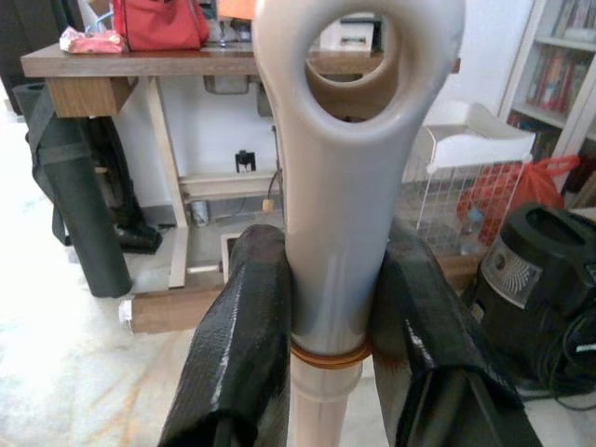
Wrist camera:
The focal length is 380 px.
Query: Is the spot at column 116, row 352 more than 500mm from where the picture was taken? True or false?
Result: true
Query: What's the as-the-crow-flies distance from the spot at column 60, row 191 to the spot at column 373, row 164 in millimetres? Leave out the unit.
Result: 1145
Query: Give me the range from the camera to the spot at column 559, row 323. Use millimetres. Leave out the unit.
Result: 840
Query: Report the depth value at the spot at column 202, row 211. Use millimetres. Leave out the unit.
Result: 1525
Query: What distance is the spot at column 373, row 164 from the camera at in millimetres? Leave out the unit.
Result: 60
